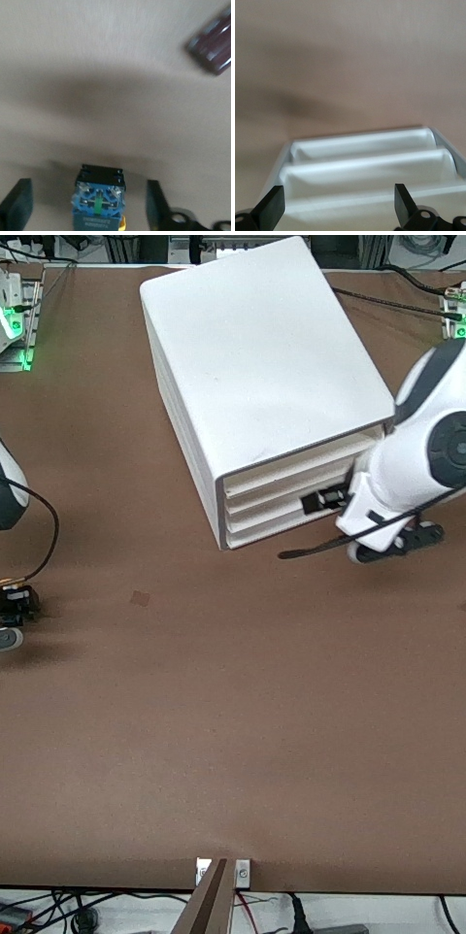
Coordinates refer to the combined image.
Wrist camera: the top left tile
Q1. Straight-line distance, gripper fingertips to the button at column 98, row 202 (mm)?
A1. 12

